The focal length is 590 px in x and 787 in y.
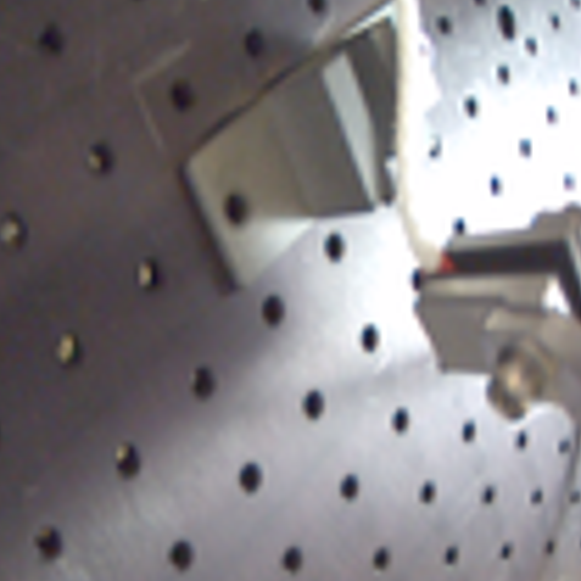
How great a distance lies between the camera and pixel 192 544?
0.145 metres

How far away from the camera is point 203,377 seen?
0.154 m

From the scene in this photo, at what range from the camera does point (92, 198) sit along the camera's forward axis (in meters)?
0.131

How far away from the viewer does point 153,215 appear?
13.9 centimetres

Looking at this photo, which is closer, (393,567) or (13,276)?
(13,276)

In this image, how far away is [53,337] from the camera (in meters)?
0.127

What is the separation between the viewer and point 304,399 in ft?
0.572

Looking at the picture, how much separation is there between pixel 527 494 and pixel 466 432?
4.4cm

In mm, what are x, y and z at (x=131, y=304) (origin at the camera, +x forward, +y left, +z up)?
(137, 38, -2)

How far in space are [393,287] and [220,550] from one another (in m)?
0.079

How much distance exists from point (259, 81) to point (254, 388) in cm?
6.2

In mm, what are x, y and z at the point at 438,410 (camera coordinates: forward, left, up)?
(193, -50, -30)

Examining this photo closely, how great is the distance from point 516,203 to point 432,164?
0.048 m

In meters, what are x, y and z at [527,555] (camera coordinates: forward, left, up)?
(0.225, -0.100, -0.085)

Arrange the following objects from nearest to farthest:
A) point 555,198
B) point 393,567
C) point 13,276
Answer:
1. point 13,276
2. point 393,567
3. point 555,198

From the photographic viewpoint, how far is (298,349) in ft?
0.532

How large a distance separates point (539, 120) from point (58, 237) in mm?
188

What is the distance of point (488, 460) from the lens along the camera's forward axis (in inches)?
8.21

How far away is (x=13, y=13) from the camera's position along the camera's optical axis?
0.119m

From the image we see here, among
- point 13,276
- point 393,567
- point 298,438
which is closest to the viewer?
point 13,276

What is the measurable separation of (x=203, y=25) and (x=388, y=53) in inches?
1.87

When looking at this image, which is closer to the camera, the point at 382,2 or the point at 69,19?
the point at 69,19

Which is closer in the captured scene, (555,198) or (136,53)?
(136,53)
